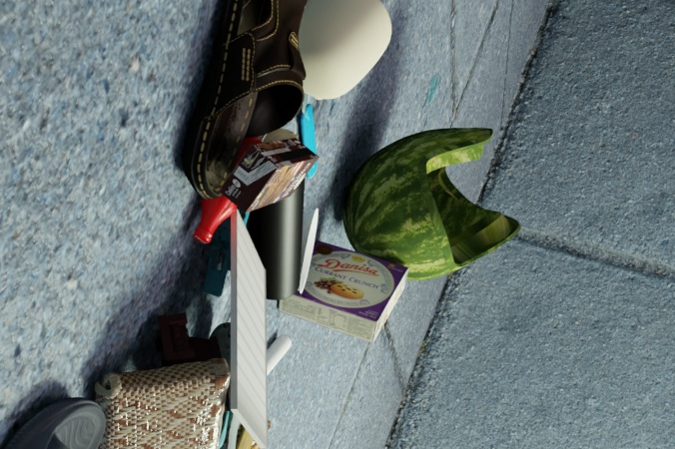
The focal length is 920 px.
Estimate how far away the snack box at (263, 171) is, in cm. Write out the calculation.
Opposite edges: (297, 139), (241, 212)
Actual size across the line of sight ~ 8.7 cm
Apparent size = sqrt((297 - 241)**2 + (212 - 139)**2) = 92 px
Distance from the camera = focal length * actual size / apparent size = 920 * 8.7 / 92 = 87.0 cm
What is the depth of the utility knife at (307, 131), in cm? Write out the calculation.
Opposite edges: (304, 98), (312, 177)
Actual size across the line of sight ~ 9.7 cm
Apparent size = sqrt((312 - 304)**2 + (177 - 98)**2) = 79 px
Distance from the camera = focal length * actual size / apparent size = 920 * 9.7 / 79 = 113.0 cm
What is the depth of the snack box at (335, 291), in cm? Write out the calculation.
Opposite edges: (279, 300), (377, 335)
Actual size across the line of sight ~ 14.6 cm
Apparent size = sqrt((377 - 279)**2 + (335 - 300)**2) = 104 px
Distance from the camera = focal length * actual size / apparent size = 920 * 14.6 / 104 = 129.2 cm
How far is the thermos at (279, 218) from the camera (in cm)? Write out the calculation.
Opposite edges: (277, 129), (273, 300)
Actual size across the line of sight ~ 19.1 cm
Apparent size = sqrt((277 - 273)**2 + (300 - 129)**2) = 171 px
Distance from the camera = focal length * actual size / apparent size = 920 * 19.1 / 171 = 102.8 cm
